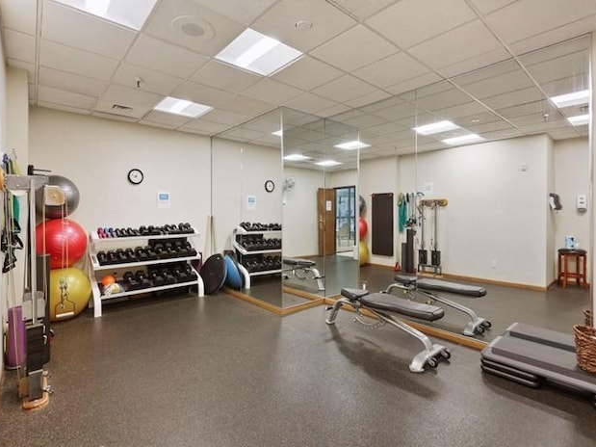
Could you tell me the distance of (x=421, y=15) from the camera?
2457mm

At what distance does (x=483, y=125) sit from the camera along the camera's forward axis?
5.05 m

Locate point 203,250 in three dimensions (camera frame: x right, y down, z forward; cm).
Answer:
(-186, 54, 608)

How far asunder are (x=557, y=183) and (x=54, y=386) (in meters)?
6.50

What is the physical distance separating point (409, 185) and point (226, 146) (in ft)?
12.0

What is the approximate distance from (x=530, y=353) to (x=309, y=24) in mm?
3332

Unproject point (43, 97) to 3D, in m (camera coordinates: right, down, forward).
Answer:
(-3.36, -1.66, 4.05)

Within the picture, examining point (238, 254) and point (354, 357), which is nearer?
point (354, 357)

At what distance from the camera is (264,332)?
3696 millimetres

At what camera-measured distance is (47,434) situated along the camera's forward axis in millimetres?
1951

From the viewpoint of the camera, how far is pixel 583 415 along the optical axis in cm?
217

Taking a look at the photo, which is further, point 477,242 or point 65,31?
point 477,242

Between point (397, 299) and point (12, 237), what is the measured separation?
3.64m

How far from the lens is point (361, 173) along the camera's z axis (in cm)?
634

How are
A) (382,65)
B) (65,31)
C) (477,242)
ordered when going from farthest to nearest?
(477,242) > (382,65) > (65,31)

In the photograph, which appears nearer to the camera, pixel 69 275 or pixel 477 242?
pixel 69 275

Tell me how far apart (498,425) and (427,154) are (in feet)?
16.4

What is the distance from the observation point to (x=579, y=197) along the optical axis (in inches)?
166

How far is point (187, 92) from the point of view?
3.98 m

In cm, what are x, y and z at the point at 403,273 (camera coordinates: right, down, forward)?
(189, 89, 557)

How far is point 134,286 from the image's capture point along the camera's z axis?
4.69 meters

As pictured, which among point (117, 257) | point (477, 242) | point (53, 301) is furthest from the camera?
point (477, 242)

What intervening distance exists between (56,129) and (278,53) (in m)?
3.65
